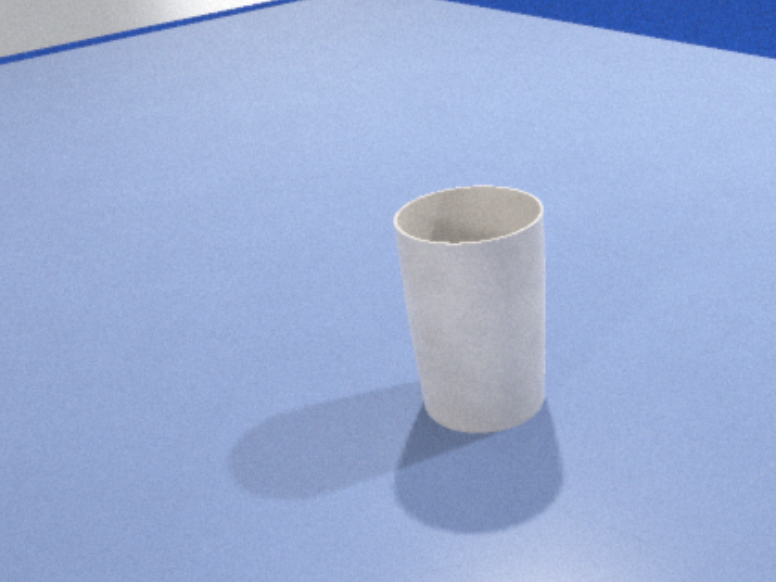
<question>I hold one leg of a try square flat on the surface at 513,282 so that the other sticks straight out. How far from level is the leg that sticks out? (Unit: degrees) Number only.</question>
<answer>1</answer>
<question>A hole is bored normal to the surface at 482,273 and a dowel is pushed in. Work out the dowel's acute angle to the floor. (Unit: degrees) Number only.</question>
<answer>1</answer>
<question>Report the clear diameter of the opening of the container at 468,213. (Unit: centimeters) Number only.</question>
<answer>6</answer>
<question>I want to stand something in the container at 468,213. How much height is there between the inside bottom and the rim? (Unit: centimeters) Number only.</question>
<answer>10</answer>
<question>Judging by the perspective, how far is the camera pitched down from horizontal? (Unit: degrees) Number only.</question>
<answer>26</answer>
